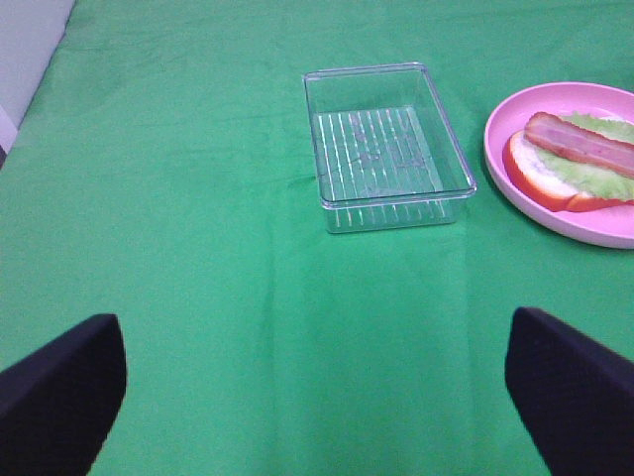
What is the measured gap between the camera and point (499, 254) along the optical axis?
16.94 inches

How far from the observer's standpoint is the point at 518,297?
40.3 centimetres

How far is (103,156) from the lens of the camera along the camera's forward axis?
20.44 inches

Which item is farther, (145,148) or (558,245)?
(145,148)

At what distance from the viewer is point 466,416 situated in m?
0.345

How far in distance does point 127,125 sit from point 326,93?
225 mm

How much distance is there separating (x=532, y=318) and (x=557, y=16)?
0.697 m

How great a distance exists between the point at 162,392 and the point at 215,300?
80mm

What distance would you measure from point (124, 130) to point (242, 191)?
167mm

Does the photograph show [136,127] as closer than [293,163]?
No

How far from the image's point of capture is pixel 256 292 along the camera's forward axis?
1.348 ft

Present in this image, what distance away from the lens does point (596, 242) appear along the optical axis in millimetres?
418

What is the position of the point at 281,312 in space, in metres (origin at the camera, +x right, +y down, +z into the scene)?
(-0.027, 0.079, 0.398)

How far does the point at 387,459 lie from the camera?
1.078 ft

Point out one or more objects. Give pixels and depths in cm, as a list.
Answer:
- green worktop (198, 247): 44.1 cm

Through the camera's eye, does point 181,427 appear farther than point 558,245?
No

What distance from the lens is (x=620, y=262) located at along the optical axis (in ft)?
1.386

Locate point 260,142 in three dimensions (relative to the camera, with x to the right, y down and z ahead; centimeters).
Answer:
(-5.9, -8.0, 52.7)
